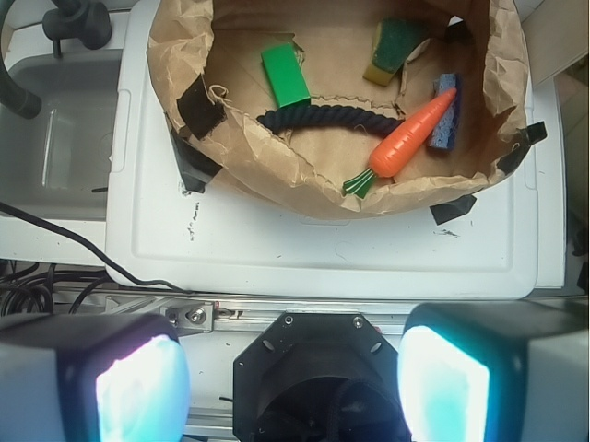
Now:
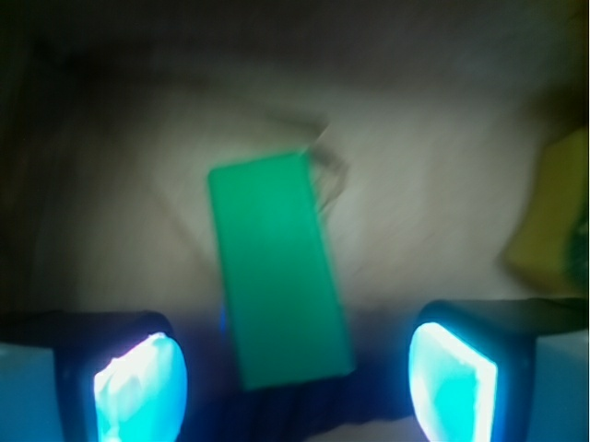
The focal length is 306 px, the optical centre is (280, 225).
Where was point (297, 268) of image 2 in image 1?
[291, 72]
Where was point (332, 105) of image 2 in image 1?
[297, 32]
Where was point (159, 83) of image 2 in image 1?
[238, 32]
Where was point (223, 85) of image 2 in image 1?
[260, 30]
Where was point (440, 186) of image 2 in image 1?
[337, 53]
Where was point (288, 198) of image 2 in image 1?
[286, 55]
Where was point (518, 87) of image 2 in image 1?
[360, 16]
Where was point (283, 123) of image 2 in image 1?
[281, 40]
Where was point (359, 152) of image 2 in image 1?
[308, 46]
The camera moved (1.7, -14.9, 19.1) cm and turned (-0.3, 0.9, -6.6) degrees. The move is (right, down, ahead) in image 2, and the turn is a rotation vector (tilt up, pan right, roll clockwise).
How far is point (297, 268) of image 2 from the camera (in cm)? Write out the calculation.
Same point in image 1: (291, 72)
Lens distortion: small
Without the rotation = (291, 72) rotated by (0.3, -0.9, 6.6) degrees = (304, 72)
Disparity in y = 72 − 268 = -196 px
Pixels from centre = 72 − 225 = -153 px
Depth = (focal length × move down − pixels from centre × move ahead) ÷ disparity = (306 × (-14.9) − (-153) × 19.1) ÷ (-196) = (-4559.4 − (-2922.3)) ÷ (-196) = -1637.1 ÷ (-196) = 8.4 cm
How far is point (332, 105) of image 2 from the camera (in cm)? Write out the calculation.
Same point in image 1: (297, 32)
Lens distortion: too large to triangulate
Estimated depth ≈ 10.0 cm
